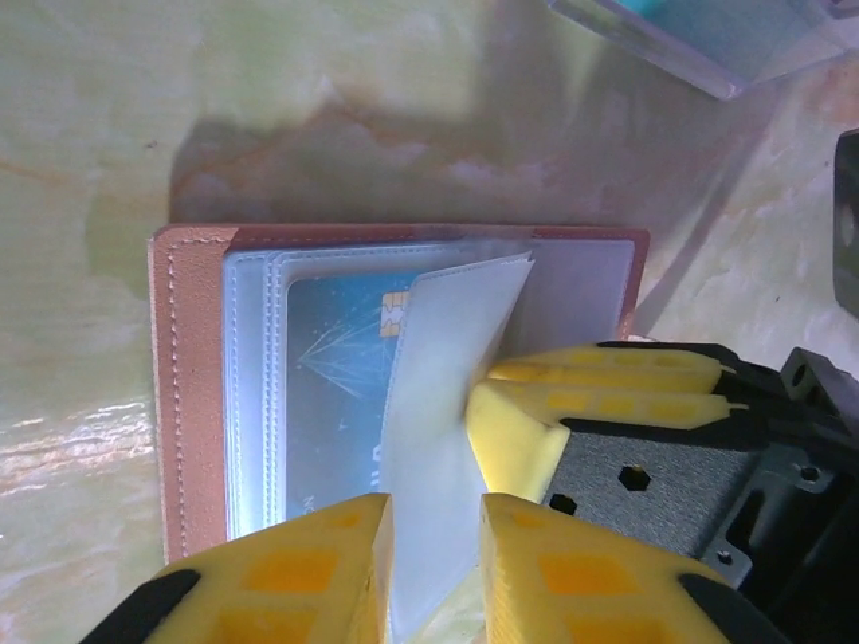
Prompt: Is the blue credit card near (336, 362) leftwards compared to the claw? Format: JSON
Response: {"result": true}

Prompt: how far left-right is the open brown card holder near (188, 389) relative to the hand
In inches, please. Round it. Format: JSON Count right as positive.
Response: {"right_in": -2}

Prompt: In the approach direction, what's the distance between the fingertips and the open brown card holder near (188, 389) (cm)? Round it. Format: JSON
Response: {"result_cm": 2}

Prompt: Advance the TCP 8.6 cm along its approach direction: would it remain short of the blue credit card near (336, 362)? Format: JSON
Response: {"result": false}

